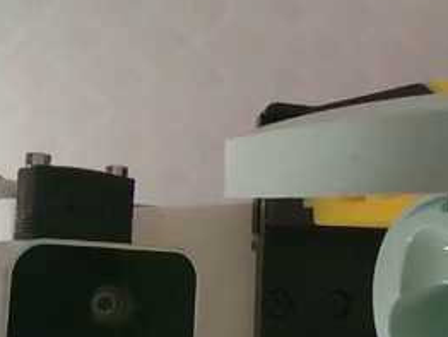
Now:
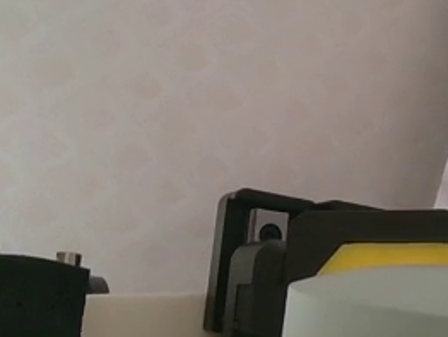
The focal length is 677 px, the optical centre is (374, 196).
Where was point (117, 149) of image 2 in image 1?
[231, 108]
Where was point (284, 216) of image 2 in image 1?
moved
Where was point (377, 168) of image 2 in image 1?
out of view
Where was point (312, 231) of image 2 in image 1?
moved
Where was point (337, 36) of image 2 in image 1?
out of view
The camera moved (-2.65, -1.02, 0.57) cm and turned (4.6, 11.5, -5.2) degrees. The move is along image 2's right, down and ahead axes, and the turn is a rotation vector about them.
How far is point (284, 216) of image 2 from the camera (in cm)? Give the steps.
Same point in image 1: it moved, so can't triangulate
Depth by eye ≈ 16.3 cm
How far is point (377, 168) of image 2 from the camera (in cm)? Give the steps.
Same point in image 1: out of view, so can't triangulate
Depth by eye ≈ 74.5 cm
